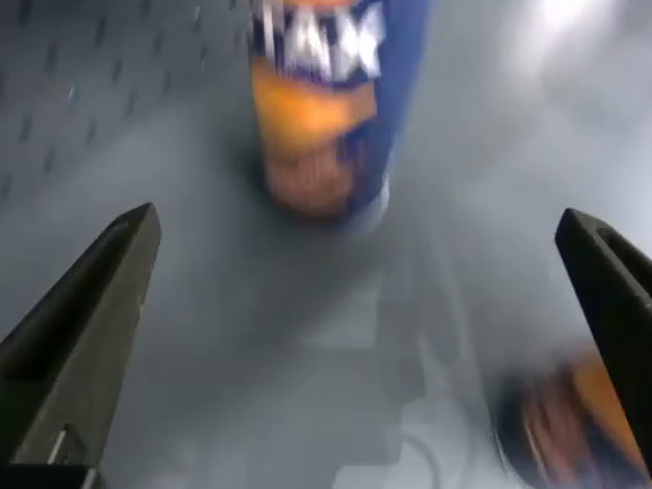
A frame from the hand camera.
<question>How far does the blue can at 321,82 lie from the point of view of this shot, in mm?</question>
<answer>168 mm</answer>
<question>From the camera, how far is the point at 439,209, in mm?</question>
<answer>255 mm</answer>
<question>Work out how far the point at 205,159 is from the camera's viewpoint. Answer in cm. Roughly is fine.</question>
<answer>27 cm</answer>
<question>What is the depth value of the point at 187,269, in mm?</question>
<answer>240 mm</answer>
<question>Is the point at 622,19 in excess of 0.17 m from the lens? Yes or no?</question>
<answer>Yes</answer>
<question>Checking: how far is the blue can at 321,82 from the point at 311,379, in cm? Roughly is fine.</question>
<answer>12 cm</answer>
